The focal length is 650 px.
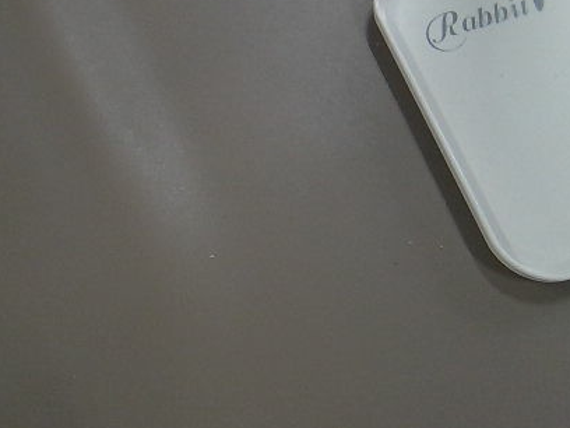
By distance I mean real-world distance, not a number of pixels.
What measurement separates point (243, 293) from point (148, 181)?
84 mm

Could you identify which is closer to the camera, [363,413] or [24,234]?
[363,413]

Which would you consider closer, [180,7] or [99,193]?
[99,193]

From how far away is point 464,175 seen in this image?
37.8cm

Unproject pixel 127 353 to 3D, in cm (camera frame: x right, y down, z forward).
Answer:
(-8.0, 7.1, 32.7)

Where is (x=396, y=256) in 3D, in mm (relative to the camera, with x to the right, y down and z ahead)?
(61, 23, 357)

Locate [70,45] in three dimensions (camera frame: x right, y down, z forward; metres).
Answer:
(-0.130, -0.102, 0.396)

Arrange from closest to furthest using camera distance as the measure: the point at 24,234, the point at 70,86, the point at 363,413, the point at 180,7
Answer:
the point at 363,413, the point at 24,234, the point at 70,86, the point at 180,7

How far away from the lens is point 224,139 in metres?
0.38

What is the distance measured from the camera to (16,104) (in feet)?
1.24

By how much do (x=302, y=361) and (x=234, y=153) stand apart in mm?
125

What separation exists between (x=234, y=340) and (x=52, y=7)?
237mm

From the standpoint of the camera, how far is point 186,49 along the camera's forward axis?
400 millimetres

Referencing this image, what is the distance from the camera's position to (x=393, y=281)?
0.35 meters

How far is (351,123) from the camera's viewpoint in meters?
0.39

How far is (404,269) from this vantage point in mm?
355

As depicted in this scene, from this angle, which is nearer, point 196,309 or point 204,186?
point 196,309

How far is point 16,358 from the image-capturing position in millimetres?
322

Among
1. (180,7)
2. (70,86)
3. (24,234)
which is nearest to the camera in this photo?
(24,234)

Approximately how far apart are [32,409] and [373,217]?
0.20 metres

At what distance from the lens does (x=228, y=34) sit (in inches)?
16.01

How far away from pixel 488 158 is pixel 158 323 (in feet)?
0.69

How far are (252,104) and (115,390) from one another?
0.592 feet
